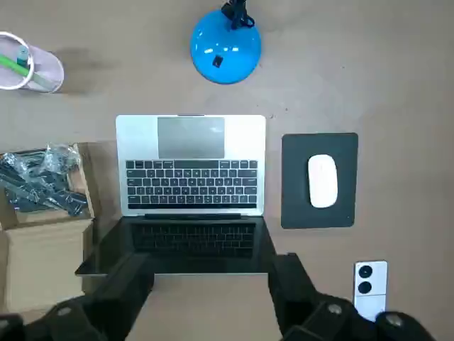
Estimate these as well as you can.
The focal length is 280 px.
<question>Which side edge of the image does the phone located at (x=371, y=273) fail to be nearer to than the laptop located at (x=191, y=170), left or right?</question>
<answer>Left</answer>
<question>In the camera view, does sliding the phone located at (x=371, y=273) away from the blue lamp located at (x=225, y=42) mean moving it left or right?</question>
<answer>Right</answer>
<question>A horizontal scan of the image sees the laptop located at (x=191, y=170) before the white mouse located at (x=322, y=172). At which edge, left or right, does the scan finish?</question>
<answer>Right</answer>
